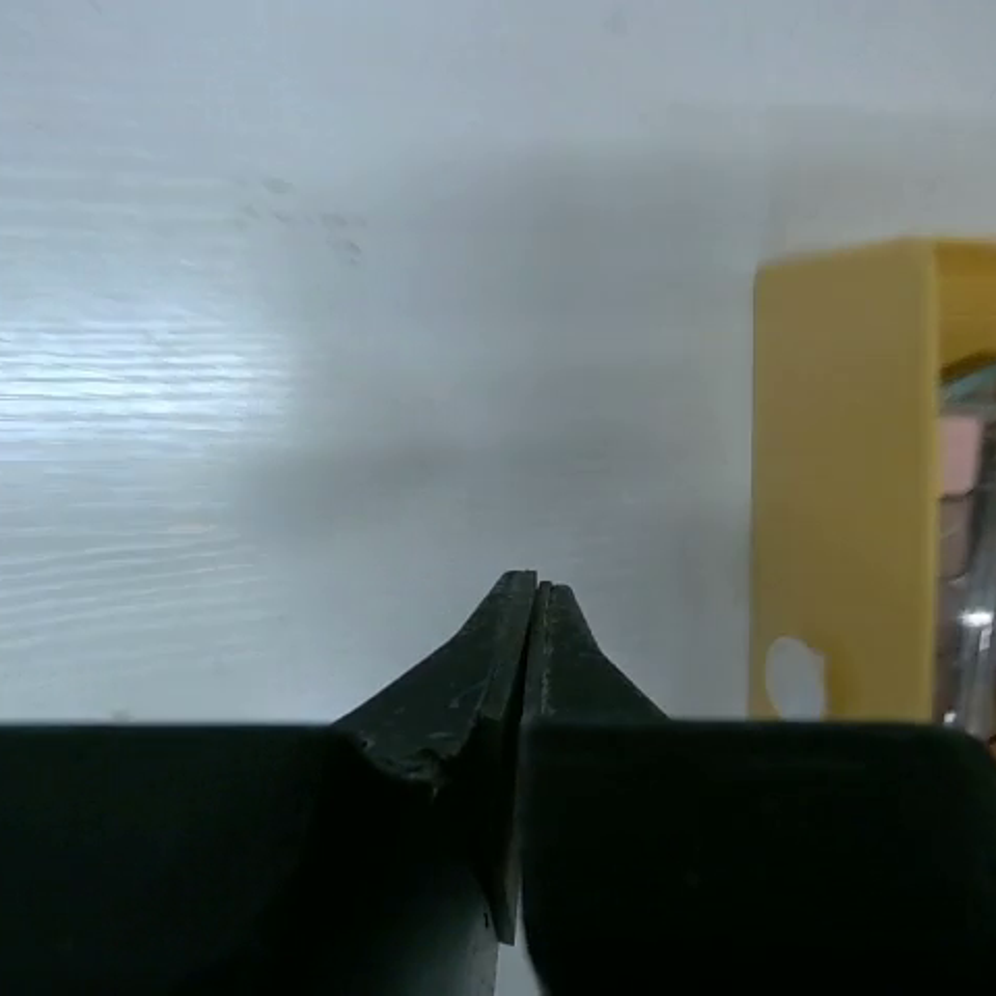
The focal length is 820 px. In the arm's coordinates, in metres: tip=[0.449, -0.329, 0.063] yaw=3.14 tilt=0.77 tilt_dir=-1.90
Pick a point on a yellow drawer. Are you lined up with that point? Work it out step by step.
Yellow drawer: pixel (845, 480)
Spot straight below the gripper: (486, 546)
Error right in the picture ≈ 0.064 m
Error up in the picture ≈ 0.019 m
Picture right, in the arm's axes = (cos(yaw), sin(yaw)) = (cos(3.14), sin(3.14)) = (-1.000, 0.002)
Picture up, in the arm's axes = (-sin(yaw), cos(yaw)) = (-0.002, -1.000)
Move = error right × picture right + error up × picture up = 0.064 × (-1.000, 0.002) + 0.019 × (-0.002, -1.000) = (-0.064, -0.019) m
New position = tip + move = (0.449, -0.329) + (-0.064, -0.019) = (0.385, -0.348) m
Length of the move = √((-0.064)² + (-0.019)²) = 0.067 m
Lined up (within 0.02 m)? 0.067 ≥ 0.02, so no
